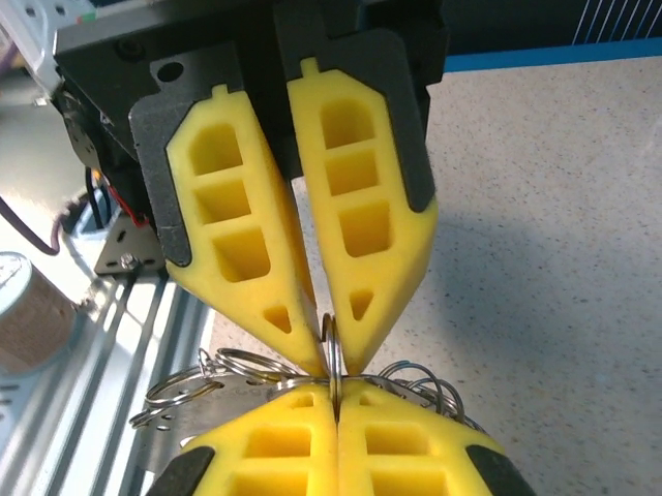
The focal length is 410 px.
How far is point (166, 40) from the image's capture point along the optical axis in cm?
9.4

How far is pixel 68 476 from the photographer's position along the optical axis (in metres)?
0.258

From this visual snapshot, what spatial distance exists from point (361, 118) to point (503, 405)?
0.247 meters

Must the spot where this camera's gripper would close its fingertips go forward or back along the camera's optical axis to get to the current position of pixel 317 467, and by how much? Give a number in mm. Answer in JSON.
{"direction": "back", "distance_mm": 34}

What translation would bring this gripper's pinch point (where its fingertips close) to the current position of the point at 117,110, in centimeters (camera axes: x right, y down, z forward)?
(-5.8, -7.2, 1.2)

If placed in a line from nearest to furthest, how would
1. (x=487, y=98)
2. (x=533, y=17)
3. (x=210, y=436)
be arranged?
(x=210, y=436), (x=487, y=98), (x=533, y=17)

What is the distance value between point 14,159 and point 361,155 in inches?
23.69

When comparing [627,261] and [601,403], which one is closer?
[601,403]

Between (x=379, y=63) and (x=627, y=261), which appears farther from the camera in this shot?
(x=627, y=261)

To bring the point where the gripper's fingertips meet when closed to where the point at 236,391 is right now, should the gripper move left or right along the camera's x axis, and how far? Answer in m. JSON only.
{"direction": "left", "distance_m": 0.029}

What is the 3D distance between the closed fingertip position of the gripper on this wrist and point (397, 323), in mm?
229

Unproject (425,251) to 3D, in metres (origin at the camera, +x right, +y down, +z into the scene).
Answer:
(0.020, 0.000, 0.086)

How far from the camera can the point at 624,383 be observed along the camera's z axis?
0.890 ft

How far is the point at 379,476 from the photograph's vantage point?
5.8 centimetres

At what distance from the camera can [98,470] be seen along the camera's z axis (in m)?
0.259

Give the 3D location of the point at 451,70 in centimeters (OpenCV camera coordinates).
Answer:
(17.4, -26.6, 58.9)

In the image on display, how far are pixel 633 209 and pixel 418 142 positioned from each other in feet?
1.291

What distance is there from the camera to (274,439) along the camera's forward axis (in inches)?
2.85

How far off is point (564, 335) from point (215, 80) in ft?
0.996

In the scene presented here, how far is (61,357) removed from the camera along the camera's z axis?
0.314m

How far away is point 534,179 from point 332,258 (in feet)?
1.300

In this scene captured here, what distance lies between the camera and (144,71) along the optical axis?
9.9 centimetres

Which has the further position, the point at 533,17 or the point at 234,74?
the point at 533,17

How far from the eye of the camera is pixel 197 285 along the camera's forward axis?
8.6 centimetres

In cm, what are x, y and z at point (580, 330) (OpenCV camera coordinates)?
(18.5, 5.8, 30.0)

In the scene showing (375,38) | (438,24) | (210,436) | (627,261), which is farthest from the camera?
(627,261)

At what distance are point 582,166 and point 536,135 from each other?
67mm
